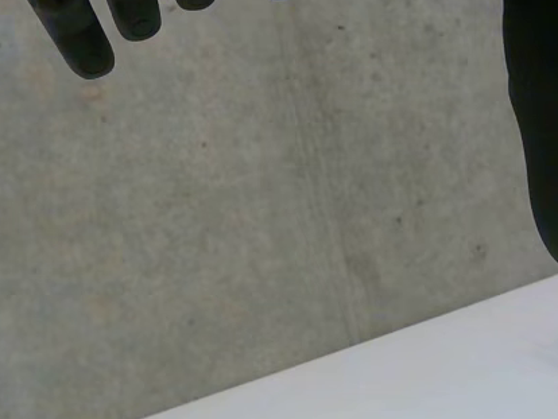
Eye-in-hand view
**Question:** How far is the grey concrete wall seen at (202, 243) located from the point at (28, 245)?
A: 31.7 cm
B: 20.5 cm
**Answer:** B

**Question:** Quick one: depth of the point at (128, 84)?
A: 26.0 cm
B: 101.6 cm
C: 64.5 cm
D: 40.9 cm
**Answer:** C

**Question:** Which one is deeper in the image, the point at (28, 245) or the point at (496, 185)?
A: the point at (496, 185)
B: the point at (28, 245)
**Answer:** A

